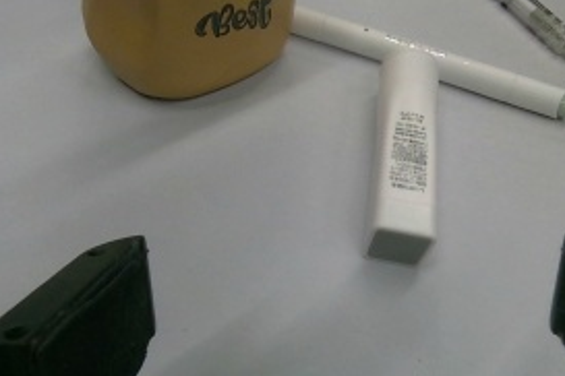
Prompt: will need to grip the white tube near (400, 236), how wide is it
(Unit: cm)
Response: 2.0 cm.

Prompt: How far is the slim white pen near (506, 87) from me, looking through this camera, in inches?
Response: 7.7 in.

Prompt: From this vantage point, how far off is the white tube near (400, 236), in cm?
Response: 13.7 cm.

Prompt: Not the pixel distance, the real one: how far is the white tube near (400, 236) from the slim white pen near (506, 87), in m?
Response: 0.106 m.

